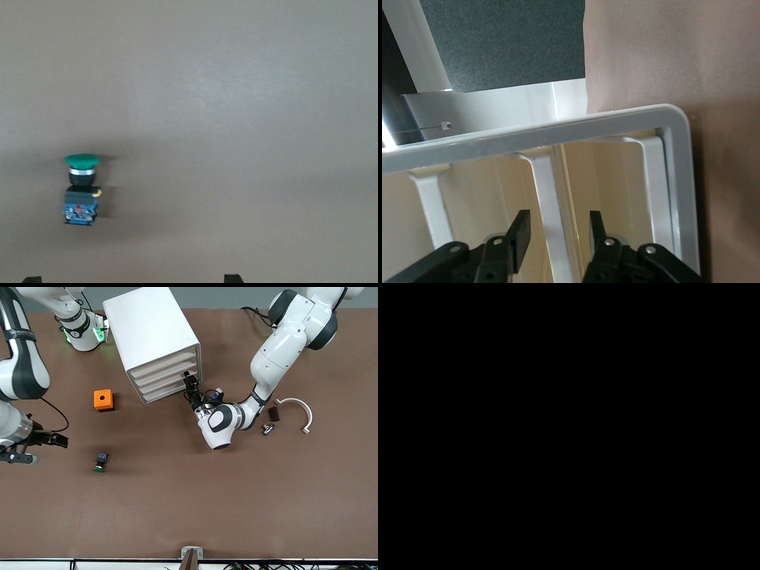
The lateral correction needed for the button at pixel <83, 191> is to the left.
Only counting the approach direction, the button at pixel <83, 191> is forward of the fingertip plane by 18.6 centimetres.
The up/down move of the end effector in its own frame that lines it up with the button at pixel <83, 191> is 1.3 centimetres up.
